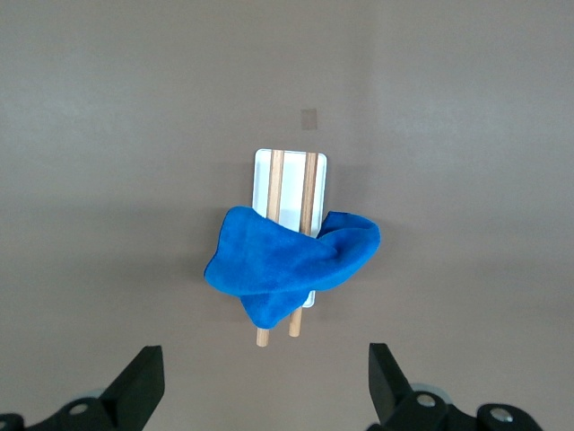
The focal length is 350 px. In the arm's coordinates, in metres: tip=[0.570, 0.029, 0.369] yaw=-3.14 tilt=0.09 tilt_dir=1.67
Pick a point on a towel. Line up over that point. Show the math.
Towel: at (287, 260)
Where the gripper would land: (278, 239)
Offset right in the image ≈ 0.009 m
Offset up in the image ≈ -0.024 m
Image right, in the arm's axes = (cos(yaw), sin(yaw)) = (cos(-3.14), sin(-3.14)) = (-1.000, -0.002)
Image up, in the arm's axes = (-sin(yaw), cos(yaw)) = (0.002, -1.000)
Move = offset right × image right + offset up × image up = 0.009 × (-1.000, -0.002) + (-0.024) × (0.002, -1.000) = (-0.009, 0.024) m
Target = tip + move = (0.570, 0.029) + (-0.009, 0.024) = (0.561, 0.053) m
Distance to move = √((-0.009)² + 0.024²) = 0.026 m
Lined up to begin with (within 0.02 m)? 0.026 ≥ 0.02, so no
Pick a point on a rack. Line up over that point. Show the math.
Rack: at (289, 175)
Where the gripper would land: (278, 239)
Offset right in the image ≈ 0.013 m
Offset up in the image ≈ 0.068 m
Image right, in the arm's axes = (cos(yaw), sin(yaw)) = (cos(-3.14), sin(-3.14)) = (-1.000, -0.002)
Image up, in the arm's axes = (-sin(yaw), cos(yaw)) = (0.002, -1.000)
Move = offset right × image right + offset up × image up = 0.013 × (-1.000, -0.002) + 0.068 × (0.002, -1.000) = (-0.013, -0.068) m
Target = tip + move = (0.570, 0.029) + (-0.013, -0.068) = (0.557, -0.039) m
Distance to move = √((-0.013)² + (-0.068)²) = 0.069 m
Lined up to begin with (within 0.02 m)? 0.069 ≥ 0.02, so no
